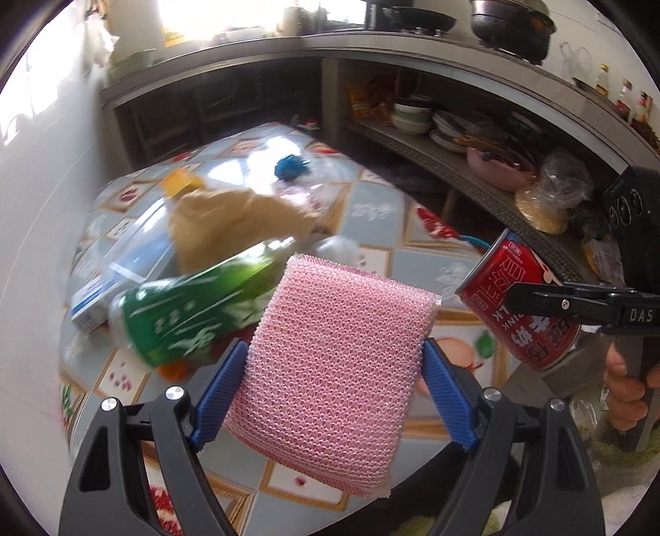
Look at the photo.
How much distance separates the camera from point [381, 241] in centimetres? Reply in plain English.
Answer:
30.7 centimetres or so.
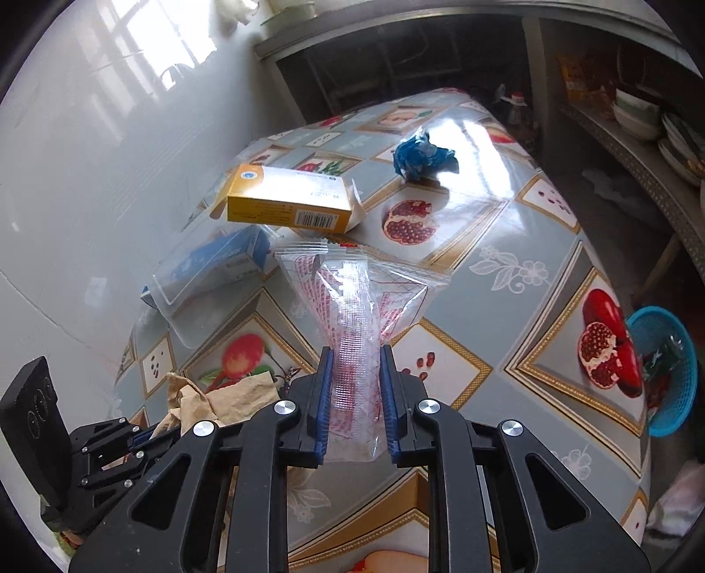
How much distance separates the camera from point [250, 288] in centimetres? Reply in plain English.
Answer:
26.5 centimetres or so.
